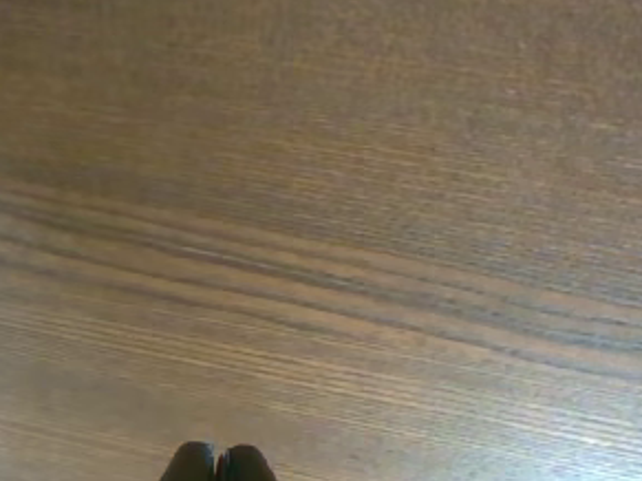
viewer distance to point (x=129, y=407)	30.0 cm
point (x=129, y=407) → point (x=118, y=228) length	7.7 cm
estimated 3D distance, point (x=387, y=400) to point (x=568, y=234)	9.6 cm
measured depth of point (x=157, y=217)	29.3 cm
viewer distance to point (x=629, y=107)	28.7 cm
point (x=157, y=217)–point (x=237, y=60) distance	7.2 cm
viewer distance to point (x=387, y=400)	29.8 cm
